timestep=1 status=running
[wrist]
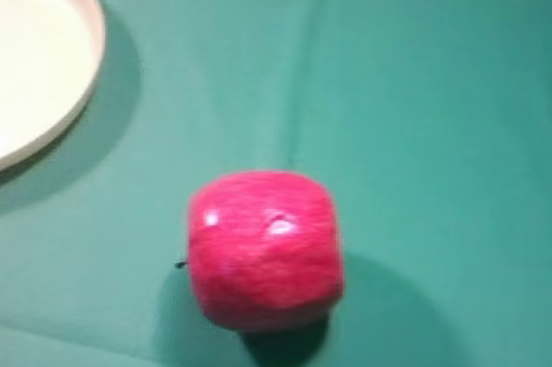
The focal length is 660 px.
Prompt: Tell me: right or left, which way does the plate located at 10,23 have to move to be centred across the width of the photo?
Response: right

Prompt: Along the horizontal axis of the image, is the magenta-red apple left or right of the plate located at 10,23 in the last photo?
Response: right

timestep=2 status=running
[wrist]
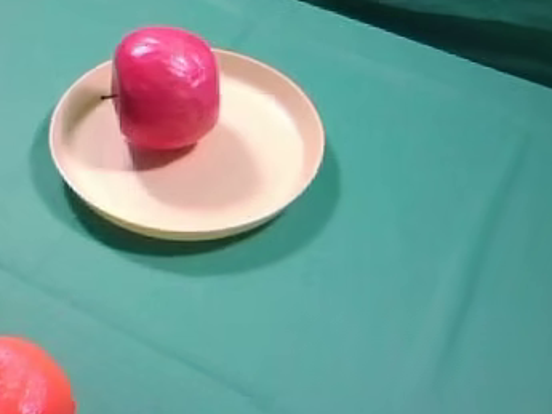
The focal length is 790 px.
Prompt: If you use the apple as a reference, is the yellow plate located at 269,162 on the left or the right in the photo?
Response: right

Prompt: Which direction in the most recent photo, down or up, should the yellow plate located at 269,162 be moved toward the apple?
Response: up

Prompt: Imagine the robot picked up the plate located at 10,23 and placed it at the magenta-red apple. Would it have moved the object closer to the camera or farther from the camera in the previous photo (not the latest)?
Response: closer

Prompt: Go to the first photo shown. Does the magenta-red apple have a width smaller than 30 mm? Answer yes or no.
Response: no

